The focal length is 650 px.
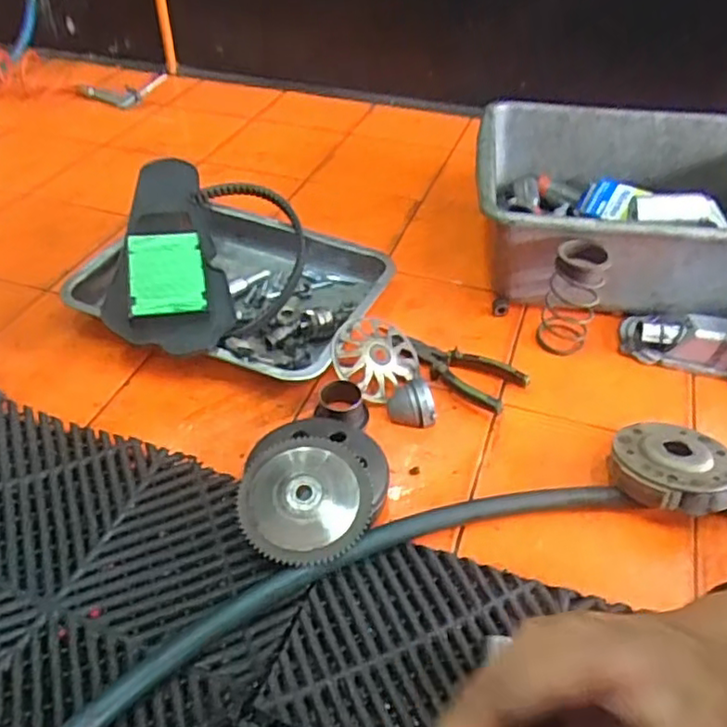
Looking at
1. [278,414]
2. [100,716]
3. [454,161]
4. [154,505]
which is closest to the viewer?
[100,716]

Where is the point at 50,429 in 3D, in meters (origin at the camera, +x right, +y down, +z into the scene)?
(-0.319, 0.068, 0.666)

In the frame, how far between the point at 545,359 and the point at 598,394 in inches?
2.75

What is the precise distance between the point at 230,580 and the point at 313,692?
0.122 metres

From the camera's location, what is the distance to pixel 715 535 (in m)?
0.589

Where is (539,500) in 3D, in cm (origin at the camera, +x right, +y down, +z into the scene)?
(16.2, 12.6, 60.2)

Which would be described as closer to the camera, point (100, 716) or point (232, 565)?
point (100, 716)

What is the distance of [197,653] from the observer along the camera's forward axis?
50.8cm

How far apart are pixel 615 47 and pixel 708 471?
2.508 ft

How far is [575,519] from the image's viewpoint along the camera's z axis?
0.602 m

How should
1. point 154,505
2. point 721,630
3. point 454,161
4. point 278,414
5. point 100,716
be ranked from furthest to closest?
point 454,161 → point 278,414 → point 154,505 → point 100,716 → point 721,630

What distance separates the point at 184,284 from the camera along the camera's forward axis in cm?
72.7

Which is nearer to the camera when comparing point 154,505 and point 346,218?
point 154,505

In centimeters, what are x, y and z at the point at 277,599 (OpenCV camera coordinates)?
(-7.1, 19.4, 53.8)

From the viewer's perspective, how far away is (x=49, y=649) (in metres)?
0.514

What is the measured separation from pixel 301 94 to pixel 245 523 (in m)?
0.968

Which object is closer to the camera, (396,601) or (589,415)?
(396,601)

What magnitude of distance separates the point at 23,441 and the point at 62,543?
12.9cm

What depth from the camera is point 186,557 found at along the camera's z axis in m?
0.575

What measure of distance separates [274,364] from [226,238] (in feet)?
0.889

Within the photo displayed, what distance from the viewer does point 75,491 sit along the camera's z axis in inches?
24.44

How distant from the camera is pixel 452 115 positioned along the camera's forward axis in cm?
118.5

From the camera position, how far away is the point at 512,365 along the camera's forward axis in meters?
0.756
